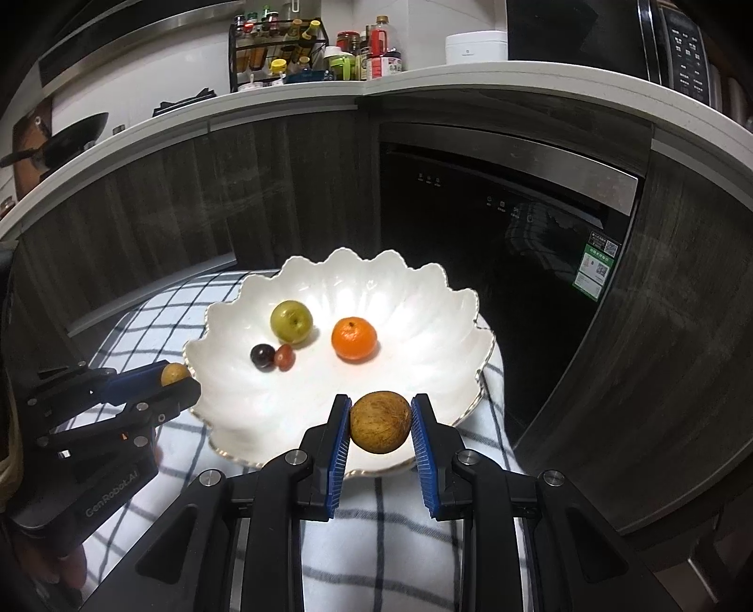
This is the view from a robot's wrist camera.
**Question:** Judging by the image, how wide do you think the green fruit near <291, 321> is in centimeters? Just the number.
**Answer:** 4.6

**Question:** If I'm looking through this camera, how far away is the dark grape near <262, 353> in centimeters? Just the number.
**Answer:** 28.3

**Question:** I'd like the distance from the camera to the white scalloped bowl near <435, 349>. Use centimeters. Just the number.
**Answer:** 29.0

